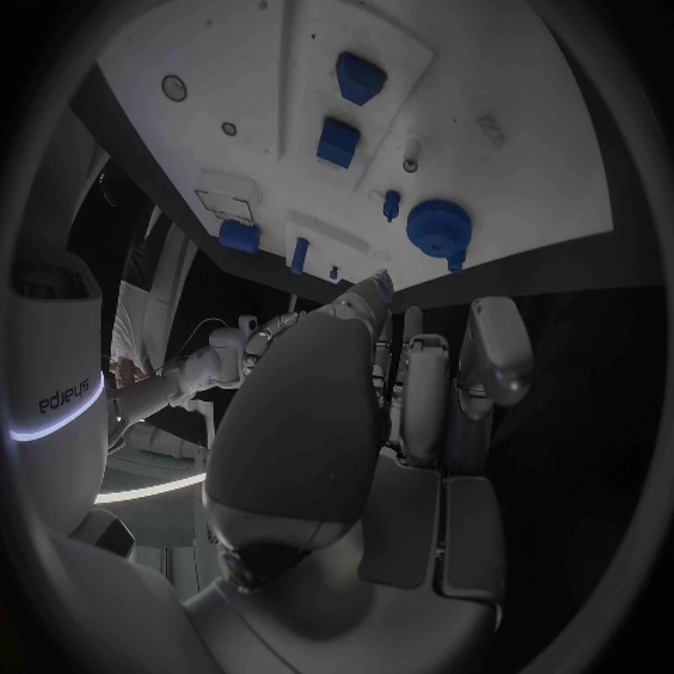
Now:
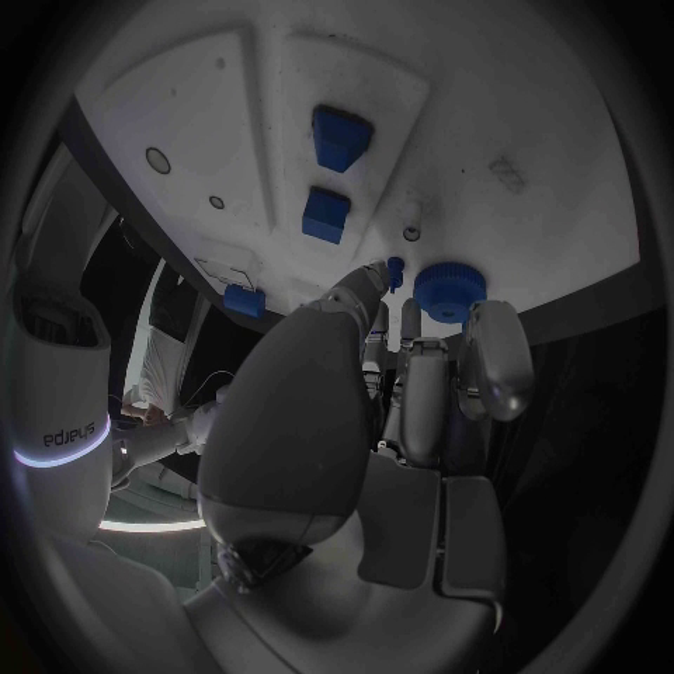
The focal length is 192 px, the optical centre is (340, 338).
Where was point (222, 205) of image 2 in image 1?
[234, 131]
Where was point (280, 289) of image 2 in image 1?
[277, 224]
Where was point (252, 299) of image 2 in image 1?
[247, 235]
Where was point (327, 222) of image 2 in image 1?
[340, 147]
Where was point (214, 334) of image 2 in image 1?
[199, 286]
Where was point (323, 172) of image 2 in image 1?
[341, 105]
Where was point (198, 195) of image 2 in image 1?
[211, 122]
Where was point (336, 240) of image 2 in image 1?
[346, 164]
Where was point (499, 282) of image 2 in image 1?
[483, 224]
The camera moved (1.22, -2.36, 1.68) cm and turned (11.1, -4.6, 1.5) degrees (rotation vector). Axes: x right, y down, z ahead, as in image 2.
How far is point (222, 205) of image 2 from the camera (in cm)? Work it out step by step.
In image 1: (234, 131)
Lens distortion: too large to triangulate
Depth ≈ 11.2 cm
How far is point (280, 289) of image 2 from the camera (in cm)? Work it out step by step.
In image 1: (277, 224)
Lens distortion: too large to triangulate
Depth ≈ 25.7 cm
